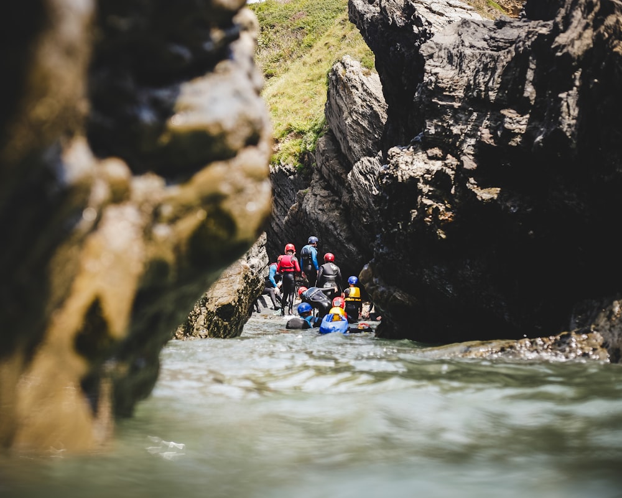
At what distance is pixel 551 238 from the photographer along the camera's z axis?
722 cm

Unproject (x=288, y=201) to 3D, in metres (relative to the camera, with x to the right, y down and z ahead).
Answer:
(-1.13, -2.39, 27.02)

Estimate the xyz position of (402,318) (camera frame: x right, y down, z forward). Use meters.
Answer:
(1.64, 1.24, 9.68)

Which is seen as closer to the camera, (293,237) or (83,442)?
(83,442)

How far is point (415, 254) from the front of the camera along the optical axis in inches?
347

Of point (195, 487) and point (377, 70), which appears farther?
point (377, 70)

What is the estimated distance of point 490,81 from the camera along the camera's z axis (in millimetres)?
8078

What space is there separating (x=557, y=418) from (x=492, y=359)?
2664 millimetres

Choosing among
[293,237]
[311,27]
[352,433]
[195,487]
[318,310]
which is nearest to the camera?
[195,487]

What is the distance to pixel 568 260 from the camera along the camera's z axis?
7.15m

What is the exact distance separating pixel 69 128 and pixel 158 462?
1630mm

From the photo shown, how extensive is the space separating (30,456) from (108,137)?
1.40m

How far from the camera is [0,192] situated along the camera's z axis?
151cm

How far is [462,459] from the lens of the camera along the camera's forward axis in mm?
2801

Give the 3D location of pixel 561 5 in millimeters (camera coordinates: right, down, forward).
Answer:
(3411, -3314, 7371)

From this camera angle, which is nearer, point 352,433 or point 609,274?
point 352,433

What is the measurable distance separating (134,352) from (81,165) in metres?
1.24

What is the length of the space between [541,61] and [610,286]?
320cm

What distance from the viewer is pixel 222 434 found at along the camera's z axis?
3100 mm

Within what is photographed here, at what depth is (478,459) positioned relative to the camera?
278 cm

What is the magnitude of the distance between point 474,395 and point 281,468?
84.9 inches

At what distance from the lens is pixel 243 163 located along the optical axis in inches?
98.2

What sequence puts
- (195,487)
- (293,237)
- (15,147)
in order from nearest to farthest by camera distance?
(15,147) < (195,487) < (293,237)
